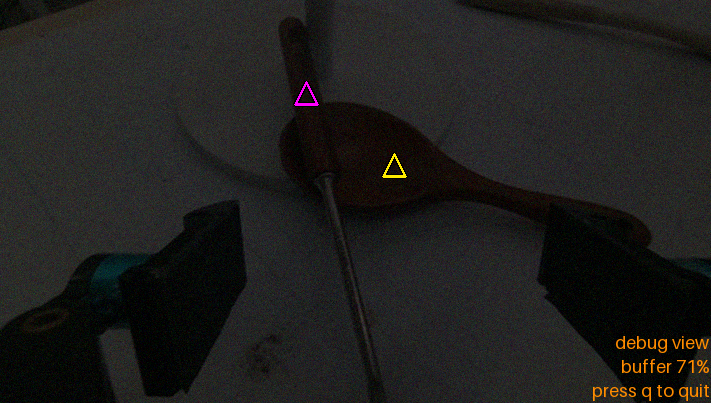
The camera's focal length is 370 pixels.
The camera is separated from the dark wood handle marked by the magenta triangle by 20.9 cm.
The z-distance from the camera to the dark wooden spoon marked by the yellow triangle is 21.3 cm.
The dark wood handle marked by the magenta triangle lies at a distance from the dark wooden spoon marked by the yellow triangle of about 6.6 cm.
